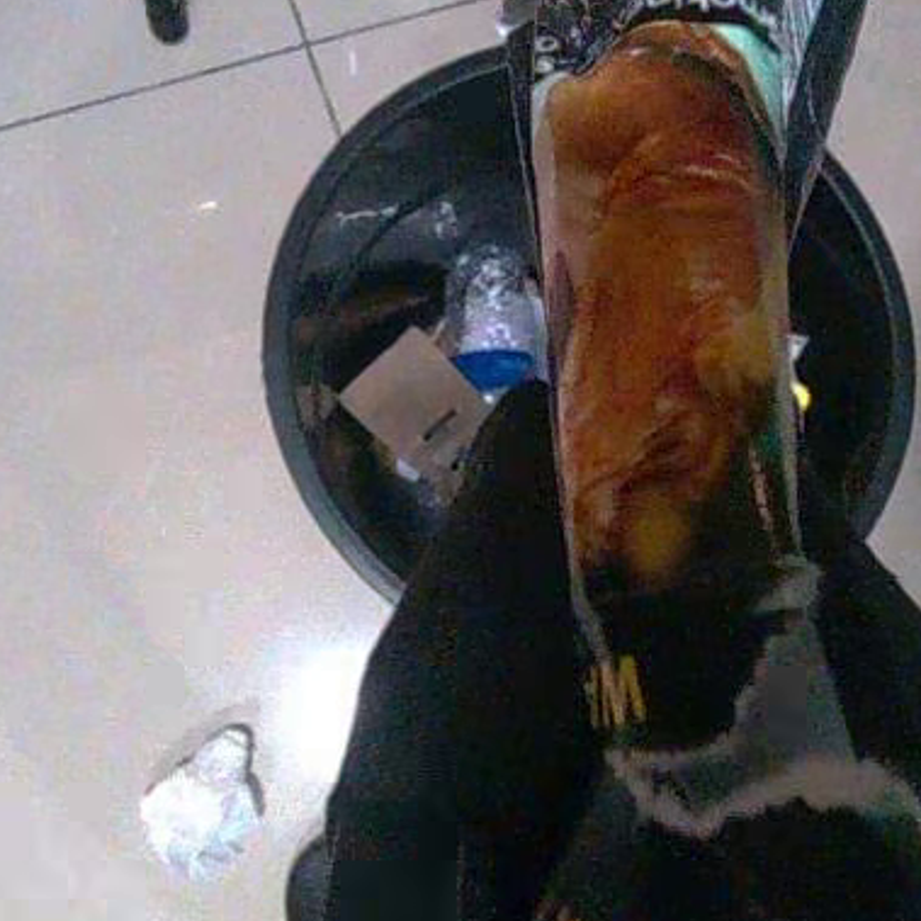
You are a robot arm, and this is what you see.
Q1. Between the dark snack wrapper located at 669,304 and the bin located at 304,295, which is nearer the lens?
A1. the dark snack wrapper

